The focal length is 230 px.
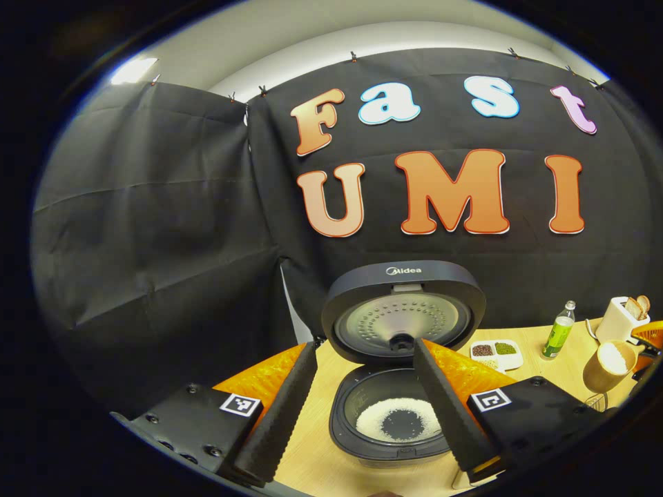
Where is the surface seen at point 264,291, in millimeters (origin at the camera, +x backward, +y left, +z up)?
(-1069, 343, -246)

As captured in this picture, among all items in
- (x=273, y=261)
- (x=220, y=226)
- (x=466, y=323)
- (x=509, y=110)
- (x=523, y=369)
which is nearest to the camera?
(x=466, y=323)

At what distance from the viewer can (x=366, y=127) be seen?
72.6 centimetres

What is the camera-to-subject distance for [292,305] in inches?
48.67

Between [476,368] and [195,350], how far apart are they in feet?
3.002

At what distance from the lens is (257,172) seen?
1067mm

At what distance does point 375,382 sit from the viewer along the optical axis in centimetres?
33.4

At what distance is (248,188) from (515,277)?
1.240m

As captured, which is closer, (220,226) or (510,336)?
(510,336)

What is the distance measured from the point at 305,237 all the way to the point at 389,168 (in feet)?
1.881

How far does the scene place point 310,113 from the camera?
0.851 m

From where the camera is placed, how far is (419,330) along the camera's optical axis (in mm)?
305

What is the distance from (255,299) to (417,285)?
3.070ft

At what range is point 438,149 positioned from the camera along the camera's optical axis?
601mm

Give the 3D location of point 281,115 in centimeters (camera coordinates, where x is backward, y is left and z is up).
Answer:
(-94.7, 28.9, 79.0)

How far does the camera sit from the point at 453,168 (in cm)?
58.9

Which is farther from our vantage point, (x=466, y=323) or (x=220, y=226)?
(x=220, y=226)

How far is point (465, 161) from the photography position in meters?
0.558

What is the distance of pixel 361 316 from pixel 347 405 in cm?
19.0

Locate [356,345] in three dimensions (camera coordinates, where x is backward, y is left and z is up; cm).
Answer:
(-34.5, -3.9, -19.0)

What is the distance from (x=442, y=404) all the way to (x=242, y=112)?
151.3 cm

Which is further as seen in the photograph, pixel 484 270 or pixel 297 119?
pixel 297 119

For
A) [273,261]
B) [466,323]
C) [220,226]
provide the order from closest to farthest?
[466,323] → [220,226] → [273,261]
